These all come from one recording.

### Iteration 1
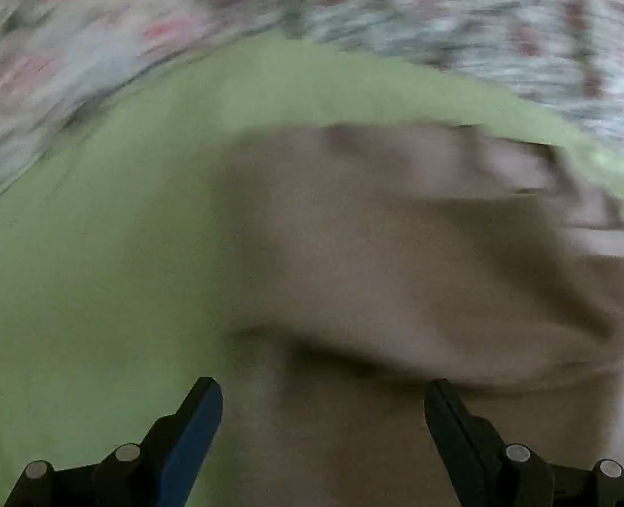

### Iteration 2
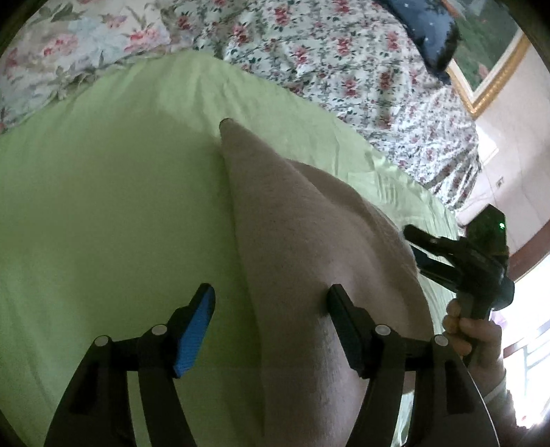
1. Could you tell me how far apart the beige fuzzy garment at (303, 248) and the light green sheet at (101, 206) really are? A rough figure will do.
I'd say 170 mm.
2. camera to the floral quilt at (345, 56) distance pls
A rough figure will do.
The depth is 363 mm.
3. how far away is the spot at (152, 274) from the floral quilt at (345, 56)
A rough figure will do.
Straight line: 536 mm.
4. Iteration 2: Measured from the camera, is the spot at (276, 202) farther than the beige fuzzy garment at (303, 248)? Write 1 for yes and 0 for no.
1
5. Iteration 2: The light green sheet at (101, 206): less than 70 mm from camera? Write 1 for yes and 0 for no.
0
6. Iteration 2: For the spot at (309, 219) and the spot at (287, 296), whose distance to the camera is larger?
The spot at (309, 219) sits farther back.
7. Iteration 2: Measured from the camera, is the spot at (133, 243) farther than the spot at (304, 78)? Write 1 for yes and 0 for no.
0
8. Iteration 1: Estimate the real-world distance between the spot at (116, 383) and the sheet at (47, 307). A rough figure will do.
Approximately 70 mm.
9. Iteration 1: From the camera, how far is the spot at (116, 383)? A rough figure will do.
I'd say 137 mm.
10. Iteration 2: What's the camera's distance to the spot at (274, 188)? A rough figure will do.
Close to 173 mm.
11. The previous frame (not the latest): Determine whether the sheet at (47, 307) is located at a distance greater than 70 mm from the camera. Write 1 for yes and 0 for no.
1
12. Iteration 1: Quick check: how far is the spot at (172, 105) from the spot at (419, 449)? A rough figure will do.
It's about 332 mm.
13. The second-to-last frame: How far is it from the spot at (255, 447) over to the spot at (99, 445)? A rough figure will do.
They're about 72 mm apart.
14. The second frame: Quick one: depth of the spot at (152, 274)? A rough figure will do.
It's 140 mm away.
